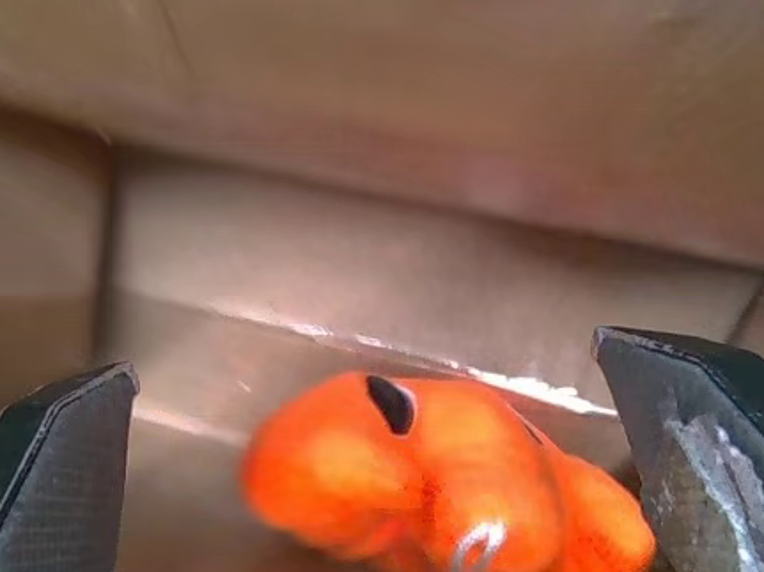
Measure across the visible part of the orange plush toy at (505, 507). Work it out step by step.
Actual span ≈ 10.4 cm
Edges: (271, 417), (650, 563)
Apparent span = √((650 - 271)² + (563 - 417)²) = 406 px
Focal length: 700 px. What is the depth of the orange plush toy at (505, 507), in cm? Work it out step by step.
Distance = focal length × actual span / apparent span = 700 × 10.4 / 406 = 17.9 cm
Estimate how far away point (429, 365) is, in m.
0.26
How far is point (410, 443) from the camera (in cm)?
17.9
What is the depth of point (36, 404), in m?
0.08
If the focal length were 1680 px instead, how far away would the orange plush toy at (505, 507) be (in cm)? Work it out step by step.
Distance = focal length × actual span / apparent span = 1680 × 10.4 / 406 = 43.0 cm
